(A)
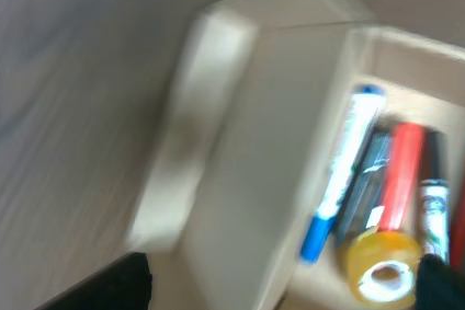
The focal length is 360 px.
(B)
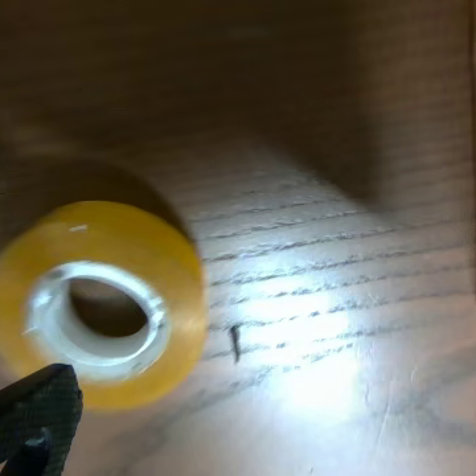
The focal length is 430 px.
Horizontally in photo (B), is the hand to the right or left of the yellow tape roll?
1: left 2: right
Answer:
2
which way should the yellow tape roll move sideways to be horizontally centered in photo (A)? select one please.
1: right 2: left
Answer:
2
